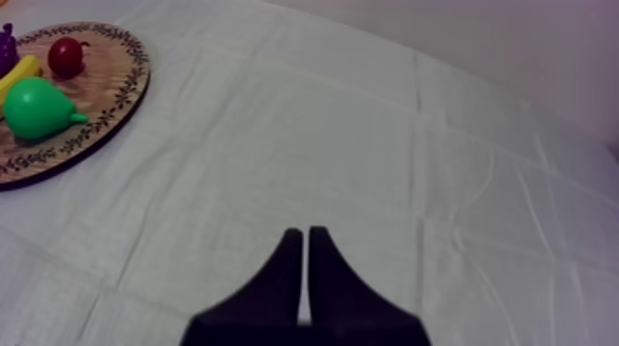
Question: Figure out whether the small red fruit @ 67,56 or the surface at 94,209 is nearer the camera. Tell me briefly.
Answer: That would be the surface at 94,209.

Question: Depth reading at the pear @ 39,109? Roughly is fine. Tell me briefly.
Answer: 27 centimetres, roughly.

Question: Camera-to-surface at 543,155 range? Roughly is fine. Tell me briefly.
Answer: About 50 centimetres from the camera.

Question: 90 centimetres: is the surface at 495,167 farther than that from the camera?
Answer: no

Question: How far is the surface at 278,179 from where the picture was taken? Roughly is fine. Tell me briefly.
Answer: The camera is 34 centimetres from the surface at 278,179.

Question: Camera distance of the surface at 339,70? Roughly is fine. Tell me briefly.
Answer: I'd estimate 49 centimetres.

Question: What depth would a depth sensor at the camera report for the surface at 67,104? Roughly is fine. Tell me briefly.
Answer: About 30 centimetres from the camera.

